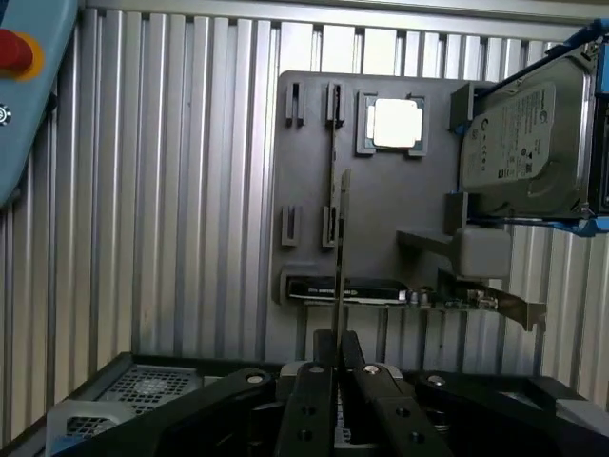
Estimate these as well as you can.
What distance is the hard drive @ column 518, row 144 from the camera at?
Around 26.2 centimeters.
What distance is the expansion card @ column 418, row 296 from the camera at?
Around 29.1 centimeters.
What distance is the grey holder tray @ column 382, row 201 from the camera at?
Around 35.1 centimeters.
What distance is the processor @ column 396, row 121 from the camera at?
Around 33.4 centimeters.
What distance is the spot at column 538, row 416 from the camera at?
Around 8.4 centimeters.
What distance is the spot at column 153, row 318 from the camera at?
Around 35.5 centimeters.
